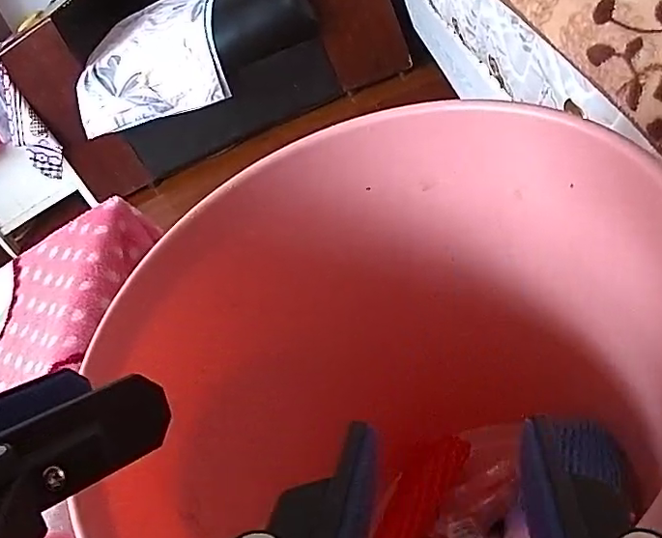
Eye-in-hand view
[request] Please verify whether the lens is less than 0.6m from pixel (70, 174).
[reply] no
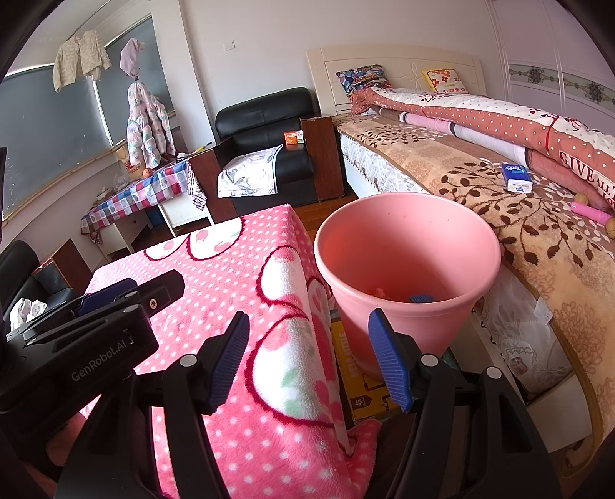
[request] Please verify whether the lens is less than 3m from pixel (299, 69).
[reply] yes
